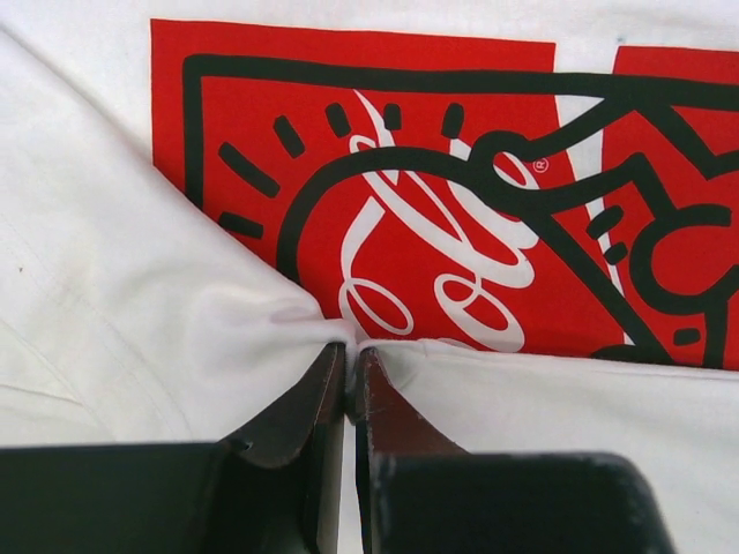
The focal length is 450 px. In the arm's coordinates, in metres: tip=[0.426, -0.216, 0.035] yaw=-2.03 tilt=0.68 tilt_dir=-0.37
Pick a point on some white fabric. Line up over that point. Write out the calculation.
White fabric: pixel (667, 418)
Spot straight below the gripper: (357, 338)
Gap right in the picture ~ 0.115 m
Gap up in the picture ~ -0.028 m
Picture right, in the arm's axes = (cos(yaw), sin(yaw)) = (cos(-2.03), sin(-2.03)) = (-0.443, -0.896)
Picture up, in the arm's axes = (-sin(yaw), cos(yaw)) = (0.896, -0.443)
Move = gap right * picture right + gap up * picture up = 0.115 * (-0.443, -0.896) + (-0.028) * (0.896, -0.443) = (-0.076, -0.091) m
Target = tip + move = (0.426, -0.216) + (-0.076, -0.091) = (0.350, -0.307) m
Distance to move = sqrt((-0.076)**2 + (-0.091)**2) = 0.119 m
Lined up to begin with (within 0.02 m)? 0.119 >= 0.02, so no
